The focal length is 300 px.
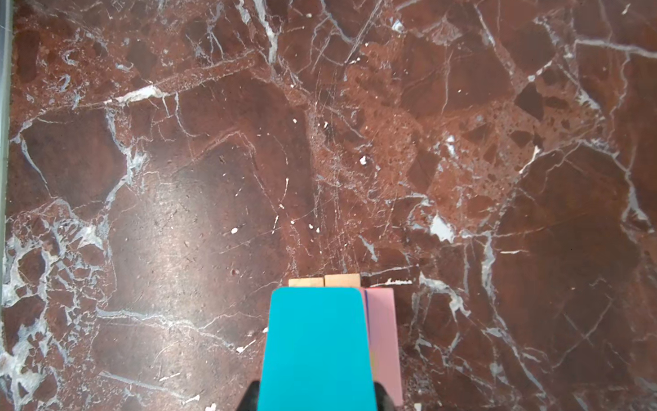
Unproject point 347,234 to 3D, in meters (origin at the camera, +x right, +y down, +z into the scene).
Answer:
(0.014, 0.021, 0.234)

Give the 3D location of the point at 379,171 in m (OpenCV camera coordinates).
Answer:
(0.040, -0.025, 0.247)

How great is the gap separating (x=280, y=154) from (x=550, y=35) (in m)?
0.256

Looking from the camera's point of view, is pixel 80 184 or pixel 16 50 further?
pixel 16 50

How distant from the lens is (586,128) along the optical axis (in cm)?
26.2

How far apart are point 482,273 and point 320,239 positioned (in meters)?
0.123

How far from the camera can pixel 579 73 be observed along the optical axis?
10.81 inches

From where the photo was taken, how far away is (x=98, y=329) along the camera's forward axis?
21.0 cm

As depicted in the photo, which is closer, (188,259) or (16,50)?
(188,259)

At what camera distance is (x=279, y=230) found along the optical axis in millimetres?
233

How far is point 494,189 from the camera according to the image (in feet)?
0.810

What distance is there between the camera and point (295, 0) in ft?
0.938

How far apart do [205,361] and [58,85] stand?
0.255m

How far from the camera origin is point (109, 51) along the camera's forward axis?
0.267 metres

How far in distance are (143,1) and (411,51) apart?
249mm

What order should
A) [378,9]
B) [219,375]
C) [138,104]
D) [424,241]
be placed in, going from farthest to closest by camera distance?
[378,9], [138,104], [424,241], [219,375]

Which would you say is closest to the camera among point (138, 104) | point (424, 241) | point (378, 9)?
point (424, 241)

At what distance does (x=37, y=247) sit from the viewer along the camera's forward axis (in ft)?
0.730

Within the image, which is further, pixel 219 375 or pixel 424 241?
pixel 424 241

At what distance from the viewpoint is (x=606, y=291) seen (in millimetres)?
230

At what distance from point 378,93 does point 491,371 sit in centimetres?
21.5

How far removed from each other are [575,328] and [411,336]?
0.117 m

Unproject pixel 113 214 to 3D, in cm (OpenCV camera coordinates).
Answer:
(-17.0, 0.7, 23.1)
